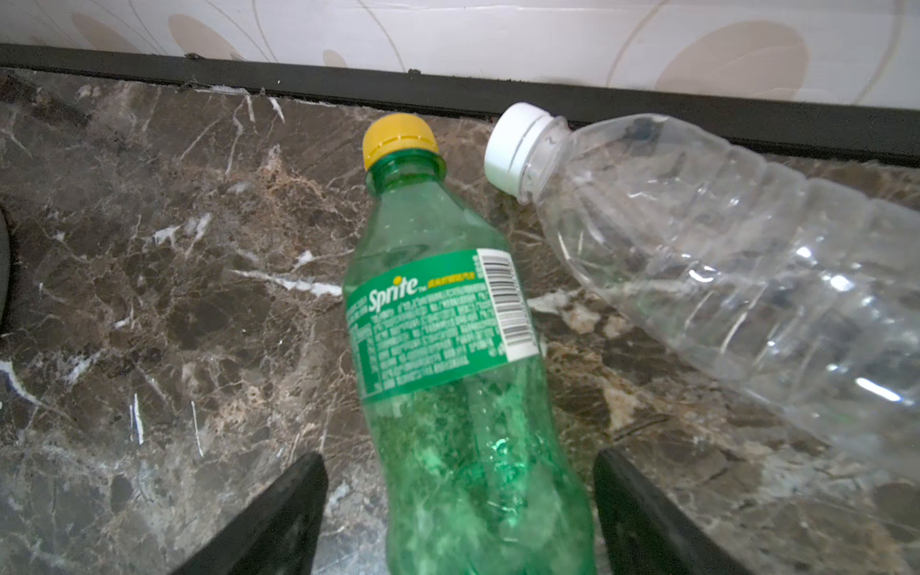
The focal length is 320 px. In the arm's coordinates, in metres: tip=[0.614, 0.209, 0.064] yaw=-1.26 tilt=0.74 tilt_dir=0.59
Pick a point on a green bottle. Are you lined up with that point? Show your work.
Green bottle: pixel (448, 349)
Where the gripper would land if lowered straight down: (455, 468)
Error right in the image ≈ 0.003 m
Error up in the image ≈ 0.032 m
Image right, in the arm's axes = (cos(yaw), sin(yaw)) = (cos(-1.26), sin(-1.26)) = (0.306, -0.952)
Image up, in the arm's axes = (-sin(yaw), cos(yaw)) = (0.952, 0.306)
Move = error right * image right + error up * image up = 0.003 * (0.306, -0.952) + 0.032 * (0.952, 0.306) = (0.031, 0.007) m
Goal = tip + move = (0.614, 0.209) + (0.031, 0.007) = (0.645, 0.216) m
Length of the move = sqrt(0.031^2 + 0.007^2) = 0.032 m
Lined up (within 0.02 m)? 0.032 >= 0.02, so no
